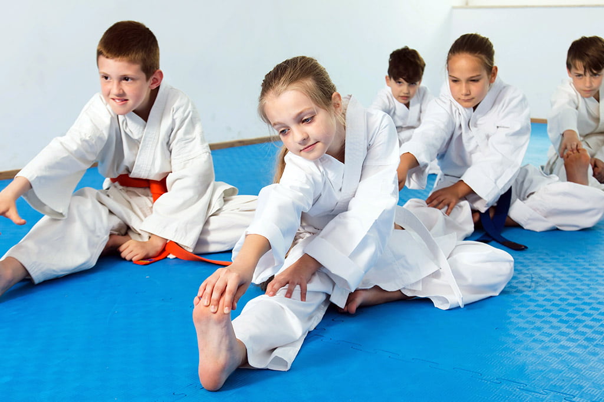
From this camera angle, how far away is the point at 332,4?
559cm

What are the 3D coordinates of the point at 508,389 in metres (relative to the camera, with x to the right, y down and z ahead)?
(0.46, 0.42, 1.29)

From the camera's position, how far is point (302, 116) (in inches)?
60.0

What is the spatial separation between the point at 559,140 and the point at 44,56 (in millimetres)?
3104

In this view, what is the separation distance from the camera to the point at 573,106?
3.03 m

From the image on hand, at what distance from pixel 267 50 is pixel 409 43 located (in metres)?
2.30

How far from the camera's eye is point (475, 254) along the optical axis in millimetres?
1811

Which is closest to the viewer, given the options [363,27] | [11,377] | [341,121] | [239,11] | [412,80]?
[11,377]

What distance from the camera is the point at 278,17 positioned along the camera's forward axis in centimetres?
507

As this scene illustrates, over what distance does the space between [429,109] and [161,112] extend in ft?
3.87

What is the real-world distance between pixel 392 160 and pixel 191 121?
0.94 metres

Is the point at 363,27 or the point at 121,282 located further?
the point at 363,27

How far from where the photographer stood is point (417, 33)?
6.75 meters

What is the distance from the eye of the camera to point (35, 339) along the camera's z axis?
1.58m

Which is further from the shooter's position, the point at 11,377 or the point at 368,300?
the point at 368,300

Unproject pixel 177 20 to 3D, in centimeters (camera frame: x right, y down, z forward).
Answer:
(-93, -135, 431)

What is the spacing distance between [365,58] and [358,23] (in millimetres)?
374

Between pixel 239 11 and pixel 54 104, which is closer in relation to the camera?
pixel 54 104

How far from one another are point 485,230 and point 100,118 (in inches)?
63.7

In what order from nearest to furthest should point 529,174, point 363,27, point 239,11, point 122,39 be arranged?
point 122,39
point 529,174
point 239,11
point 363,27

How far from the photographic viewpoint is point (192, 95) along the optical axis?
4.52 meters

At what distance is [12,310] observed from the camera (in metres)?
1.76

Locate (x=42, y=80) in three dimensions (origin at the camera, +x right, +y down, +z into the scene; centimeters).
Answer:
(-165, -77, 367)
